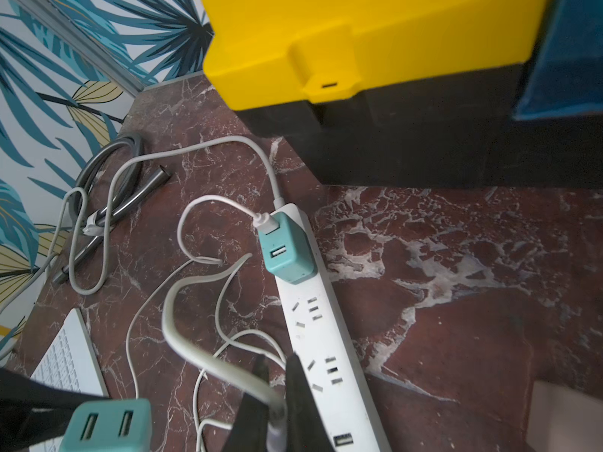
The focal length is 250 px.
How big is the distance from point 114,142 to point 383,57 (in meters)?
0.587

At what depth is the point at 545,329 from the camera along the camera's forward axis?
0.171m

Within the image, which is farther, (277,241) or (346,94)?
(277,241)

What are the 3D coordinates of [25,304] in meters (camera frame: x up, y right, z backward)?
(-0.158, -0.593, -0.484)

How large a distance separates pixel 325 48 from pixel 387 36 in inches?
1.09

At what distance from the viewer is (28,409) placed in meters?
0.126

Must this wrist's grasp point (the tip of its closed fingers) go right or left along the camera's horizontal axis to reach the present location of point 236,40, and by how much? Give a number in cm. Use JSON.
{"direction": "left", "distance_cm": 2.3}

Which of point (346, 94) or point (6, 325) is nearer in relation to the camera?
point (346, 94)

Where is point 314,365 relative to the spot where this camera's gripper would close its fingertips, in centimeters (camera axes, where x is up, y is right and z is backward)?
(-4.6, 1.8, -9.5)

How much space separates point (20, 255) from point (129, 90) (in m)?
0.425

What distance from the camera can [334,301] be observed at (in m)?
0.216

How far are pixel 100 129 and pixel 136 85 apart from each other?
13.7cm

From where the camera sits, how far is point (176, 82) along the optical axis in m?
0.495

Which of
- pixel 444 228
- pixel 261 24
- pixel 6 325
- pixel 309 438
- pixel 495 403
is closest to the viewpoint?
pixel 309 438

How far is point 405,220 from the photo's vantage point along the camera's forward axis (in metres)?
0.225

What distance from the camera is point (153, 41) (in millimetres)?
468

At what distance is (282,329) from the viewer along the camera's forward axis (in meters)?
0.235

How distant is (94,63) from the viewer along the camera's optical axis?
0.528 meters

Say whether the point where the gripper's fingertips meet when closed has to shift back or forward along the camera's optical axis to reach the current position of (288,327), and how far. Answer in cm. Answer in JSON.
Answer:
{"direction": "forward", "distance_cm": 11.3}

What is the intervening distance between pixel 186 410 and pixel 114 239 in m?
0.301

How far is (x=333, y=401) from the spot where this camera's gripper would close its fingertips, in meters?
0.108

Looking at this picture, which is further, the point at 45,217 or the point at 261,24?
the point at 45,217

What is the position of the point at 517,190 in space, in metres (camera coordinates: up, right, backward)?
(0.024, 0.154, -0.200)

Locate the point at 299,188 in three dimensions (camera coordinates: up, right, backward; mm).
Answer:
(39, -3, -280)

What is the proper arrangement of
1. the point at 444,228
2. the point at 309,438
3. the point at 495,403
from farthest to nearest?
the point at 444,228
the point at 495,403
the point at 309,438

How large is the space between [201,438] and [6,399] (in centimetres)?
15.7

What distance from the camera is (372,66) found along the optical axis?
107 millimetres
